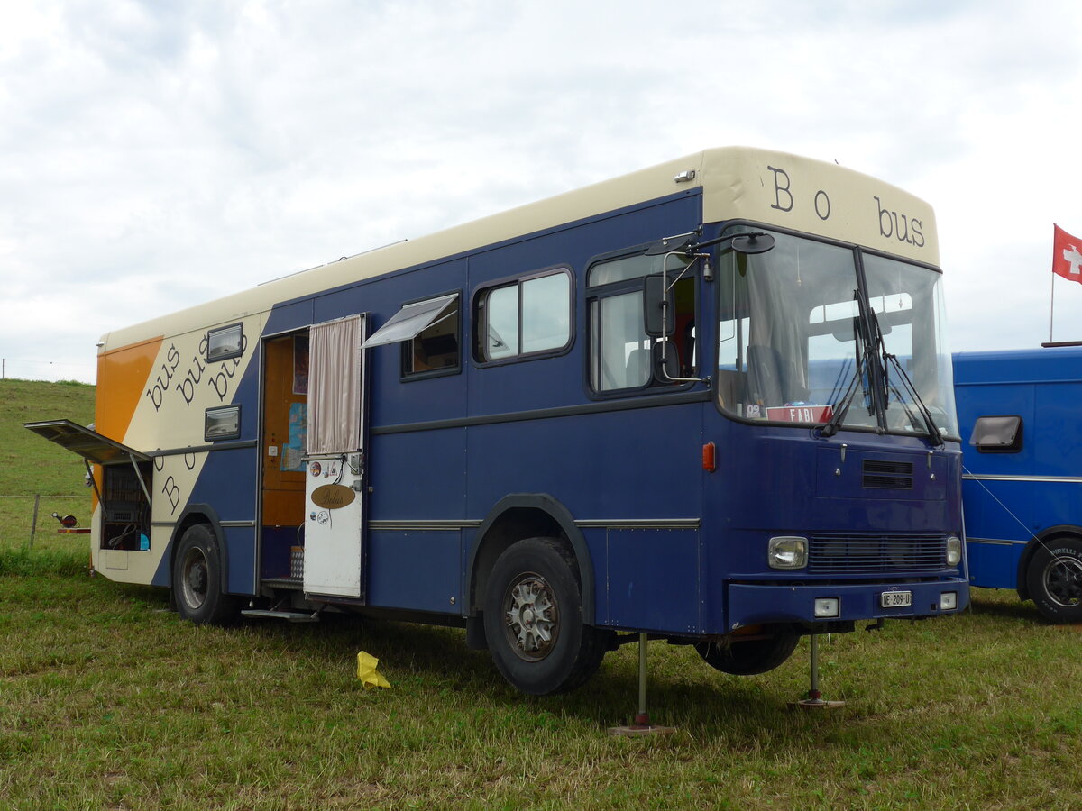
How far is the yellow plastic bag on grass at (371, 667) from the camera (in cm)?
828.1
